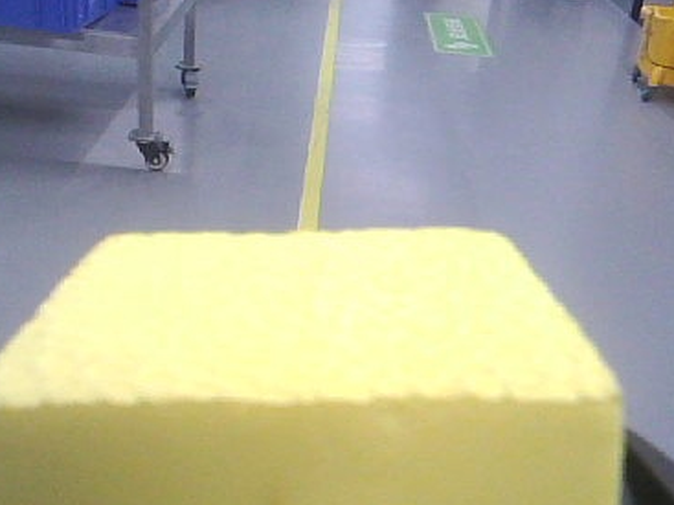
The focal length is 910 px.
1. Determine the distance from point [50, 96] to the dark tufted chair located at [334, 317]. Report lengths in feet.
Not in this picture.
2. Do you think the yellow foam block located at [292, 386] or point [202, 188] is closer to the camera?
yellow foam block located at [292, 386]
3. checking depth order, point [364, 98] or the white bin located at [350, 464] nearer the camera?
Not in the image.
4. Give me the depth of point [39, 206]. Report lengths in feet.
7.7
